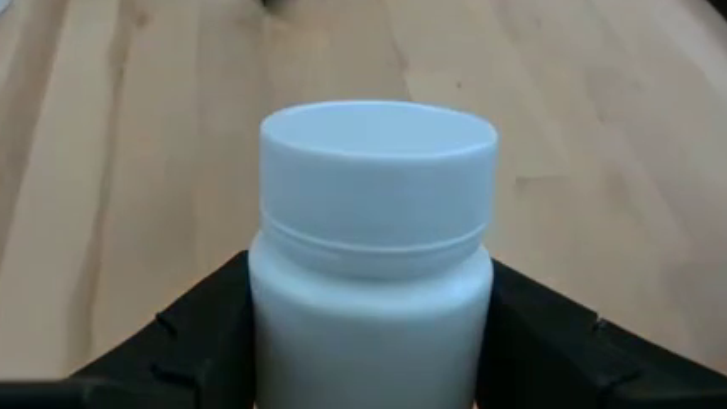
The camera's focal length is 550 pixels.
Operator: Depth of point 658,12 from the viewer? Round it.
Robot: about 0.48 m
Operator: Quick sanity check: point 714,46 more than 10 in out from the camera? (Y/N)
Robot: Y
